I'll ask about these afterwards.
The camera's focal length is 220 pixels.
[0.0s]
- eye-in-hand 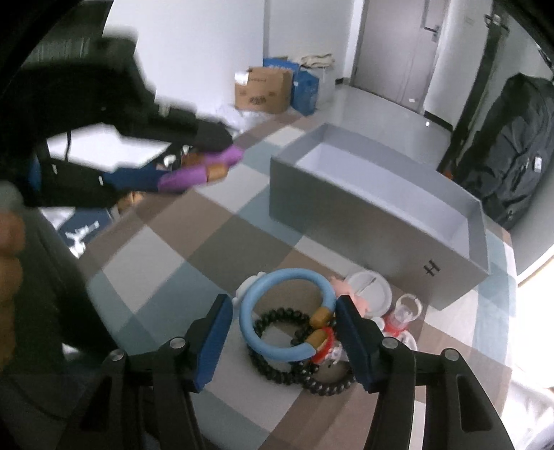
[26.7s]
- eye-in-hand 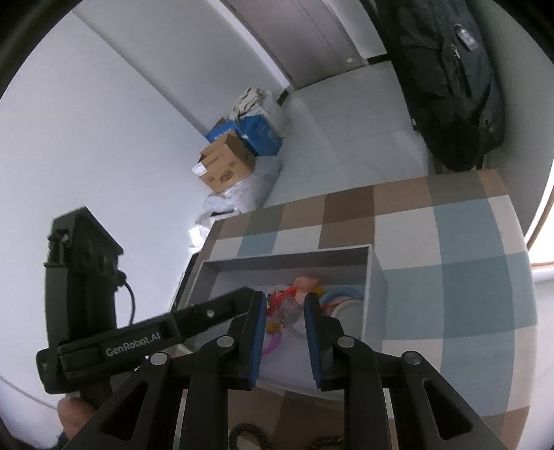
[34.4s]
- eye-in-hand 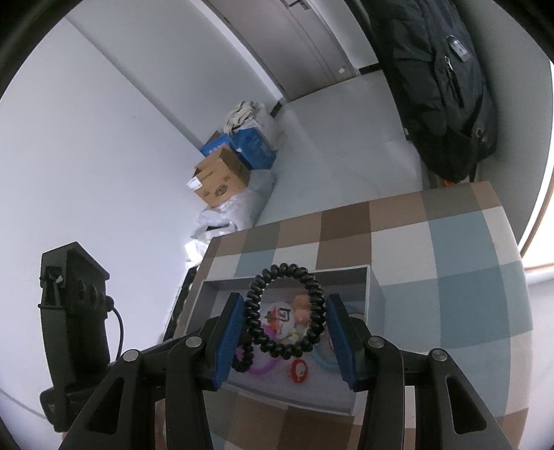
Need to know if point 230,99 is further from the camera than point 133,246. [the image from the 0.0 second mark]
Yes
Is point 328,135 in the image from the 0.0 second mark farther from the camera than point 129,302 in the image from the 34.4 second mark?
No
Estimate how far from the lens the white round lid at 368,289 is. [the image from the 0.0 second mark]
15.4 centimeters
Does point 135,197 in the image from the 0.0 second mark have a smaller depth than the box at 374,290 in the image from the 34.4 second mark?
No
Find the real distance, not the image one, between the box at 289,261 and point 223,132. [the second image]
123.6 centimeters
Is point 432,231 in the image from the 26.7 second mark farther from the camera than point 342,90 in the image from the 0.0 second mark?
No
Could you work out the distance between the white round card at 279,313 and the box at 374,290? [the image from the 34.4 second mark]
11.5 centimeters
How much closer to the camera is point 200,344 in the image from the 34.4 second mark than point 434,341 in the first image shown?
5.1 centimeters
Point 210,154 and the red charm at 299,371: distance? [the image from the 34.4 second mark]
134.0 centimeters
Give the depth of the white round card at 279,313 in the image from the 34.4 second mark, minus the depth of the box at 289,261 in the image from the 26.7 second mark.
3.9 centimeters
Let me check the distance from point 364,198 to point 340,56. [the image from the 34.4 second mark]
181.2 centimeters
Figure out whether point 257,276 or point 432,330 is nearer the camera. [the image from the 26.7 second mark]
Point 432,330
